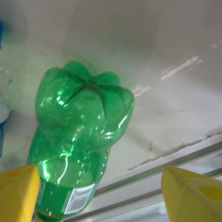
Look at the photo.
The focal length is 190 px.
Seen from the wrist camera, the green bottle at (83, 123) sits off the gripper axis vertically, at 1.7 centimetres up.
Counting only the direction the gripper points, the green bottle at (83, 123) is ahead of the jaw tips by 2.2 centimetres.
Measured left/right from the fingertips, the green bottle at (83, 123) sits 1.0 centimetres left.
